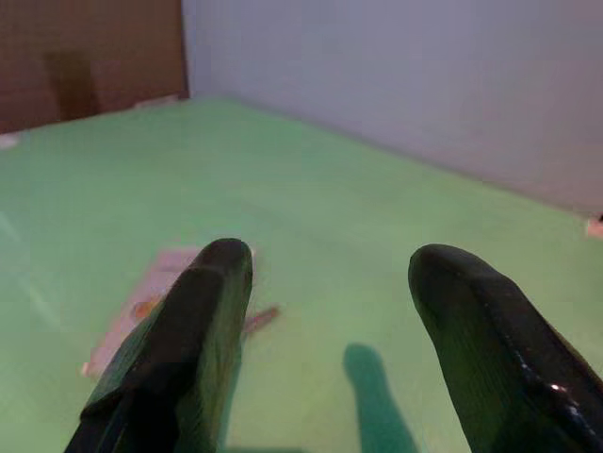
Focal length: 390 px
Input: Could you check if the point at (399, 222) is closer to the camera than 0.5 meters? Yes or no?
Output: yes
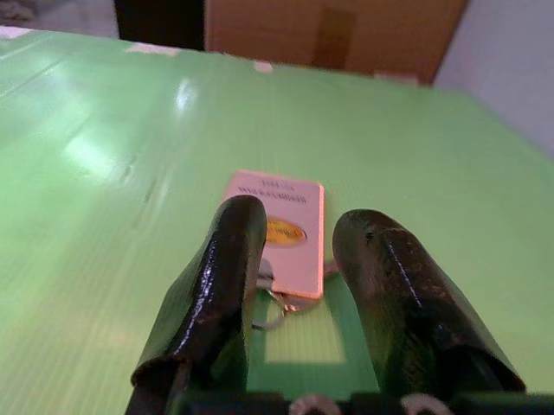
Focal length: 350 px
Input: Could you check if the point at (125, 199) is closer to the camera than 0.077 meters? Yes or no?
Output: no
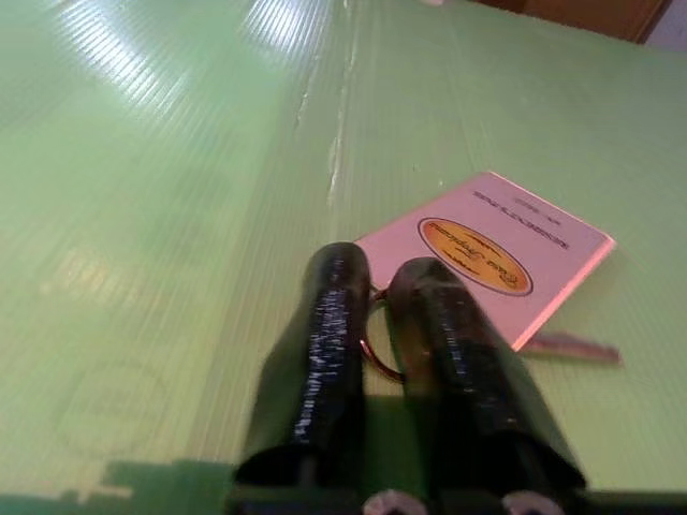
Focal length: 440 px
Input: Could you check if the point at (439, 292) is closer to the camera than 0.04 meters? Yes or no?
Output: no
